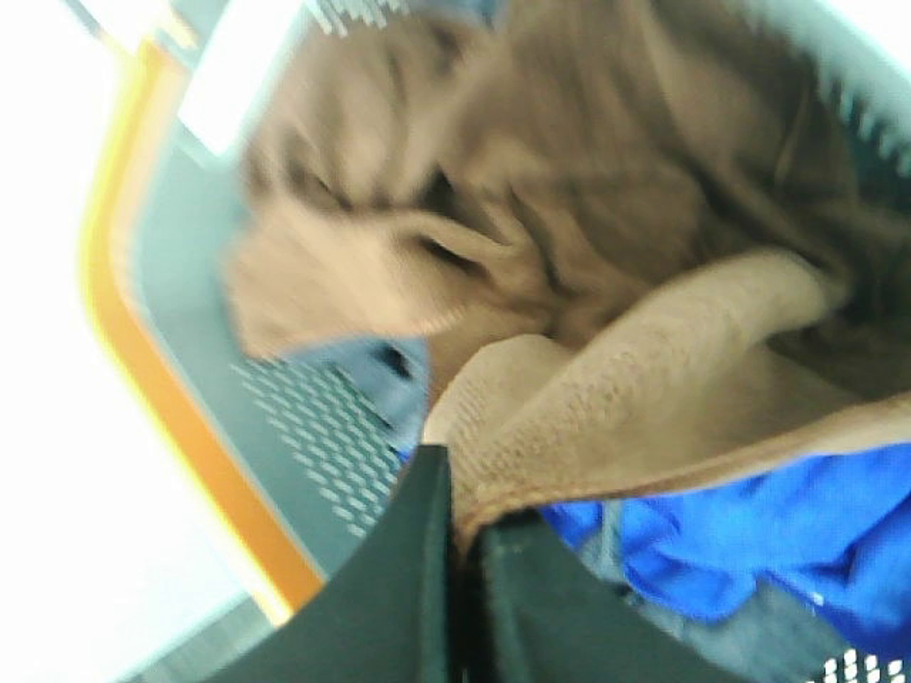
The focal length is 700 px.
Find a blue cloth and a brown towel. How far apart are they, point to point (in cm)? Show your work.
Blue cloth: at (817, 527), depth ≈ 28.4 cm
Brown towel: at (599, 195), depth ≈ 31.4 cm
Gap across the image ≈ 16.0 cm
Depth gap = 31.4 − 28.4 = 3.0 cm
Total distance = √(gap across the image² + depth gap²) = √(16.0² + 3.0²) = 16.3 cm
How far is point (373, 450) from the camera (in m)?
0.37
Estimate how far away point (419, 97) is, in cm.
30.7
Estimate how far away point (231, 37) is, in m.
0.28
